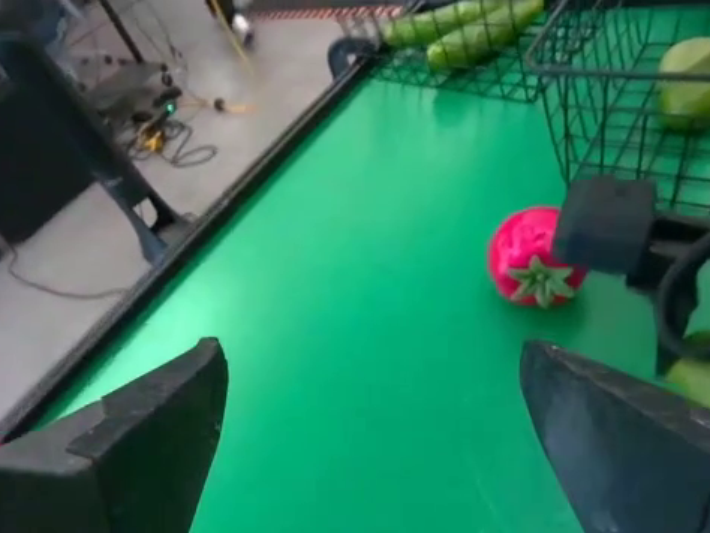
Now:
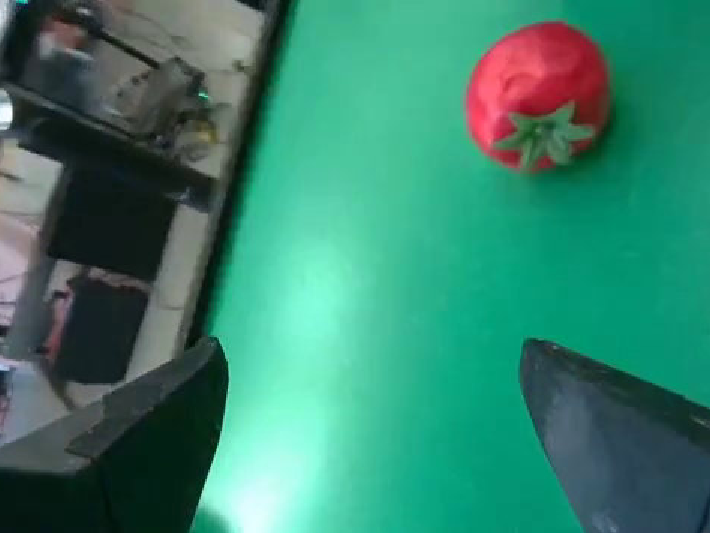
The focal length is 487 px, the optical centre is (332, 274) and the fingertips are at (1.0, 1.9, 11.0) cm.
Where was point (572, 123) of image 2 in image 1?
[564, 282]
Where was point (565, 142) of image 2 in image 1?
[550, 293]
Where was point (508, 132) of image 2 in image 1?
[523, 267]
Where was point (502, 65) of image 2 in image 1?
[535, 222]
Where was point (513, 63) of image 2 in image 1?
[542, 224]
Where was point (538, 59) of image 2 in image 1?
[554, 230]
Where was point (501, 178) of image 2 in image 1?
[486, 300]
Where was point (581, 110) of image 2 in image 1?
[574, 276]
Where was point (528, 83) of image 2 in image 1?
[548, 241]
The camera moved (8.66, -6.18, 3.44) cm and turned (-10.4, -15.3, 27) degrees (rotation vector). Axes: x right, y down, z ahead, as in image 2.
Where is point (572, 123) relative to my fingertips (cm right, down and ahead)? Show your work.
Same point in image 1: (564, 282)
Lens distortion: small
Without the rotation = (564, 282) rotated by (10.4, 15.3, -27) degrees = (709, 22)
Parallax in x = 709 − 572 = 137 px
Pixels from centre = 709 − 332 = 377 px
Depth = (focal length × move right − pixels from centre × move ahead) / parallax = (487 × 8.66 − 377 × 3.44) / 137 = (4217.42 − 1296.88) / 137 = 2920.54 / 137 = 21.3 cm
Right of the camera = (x − centre x) × depth / focal length = (572 − 332) × 21.3 / 487 = 10.5 cm
Down from the camera = (y − centre y) × depth / focal length = (123 − 274) × 21.3 / 487 = -6.6 cm
From the fingertips = (right, down, depth) − fingertips = (10.5, -6.6, 21.3) − (1.0, 1.9, 11.0) = (9.5, -8.5, 10.3) cm
Between the fingers? no
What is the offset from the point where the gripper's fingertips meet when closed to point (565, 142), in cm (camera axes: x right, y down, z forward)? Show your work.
Same point in image 1: (550, 293)
Lens distortion: small
Without the rotation = (550, 293) rotated by (10.4, 15.3, -27) degrees = (695, 44)
Parallax in x = 695 − 565 = 130 px
Pixels from centre = 695 − 332 = 363 px
Depth = (focal length × move right − pixels from centre × move ahead) / parallax = (487 × 8.66 − 363 × 3.44) / 130 = (4217.42 − 1248.72) / 130 = 2968.7 / 130 = 22.8 cm
Right of the camera = (x − centre x) × depth / focal length = (565 − 332) × 22.8 / 487 = 10.9 cm
Down from the camera = (y − centre y) × depth / focal length = (142 − 274) × 22.8 / 487 = -6.2 cm
From the fingertips = (right, down, depth) − fingertips = (10.9, -6.2, 22.8) − (1.0, 1.9, 11.0) = (9.9, -8.1, 11.8) cm
Between the fingers? no
